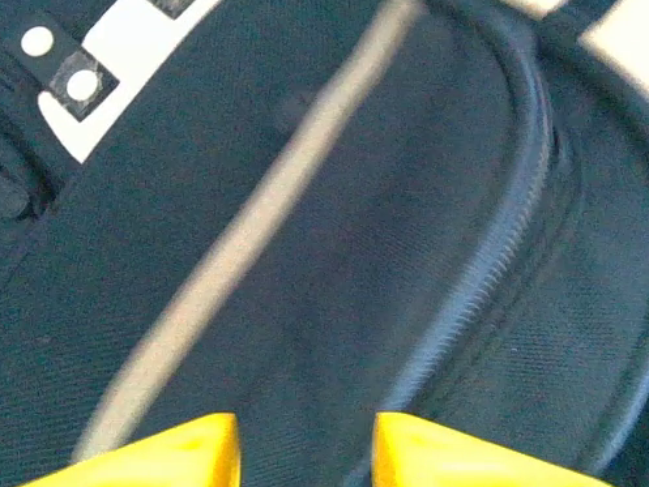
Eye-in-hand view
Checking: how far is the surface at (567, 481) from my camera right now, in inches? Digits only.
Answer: 2.7
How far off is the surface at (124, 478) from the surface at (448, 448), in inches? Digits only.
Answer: 1.8
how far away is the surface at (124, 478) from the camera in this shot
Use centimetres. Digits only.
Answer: 7.0
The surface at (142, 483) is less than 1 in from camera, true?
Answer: No
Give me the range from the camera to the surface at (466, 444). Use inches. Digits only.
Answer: 3.1
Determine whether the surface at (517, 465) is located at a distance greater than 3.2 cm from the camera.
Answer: Yes
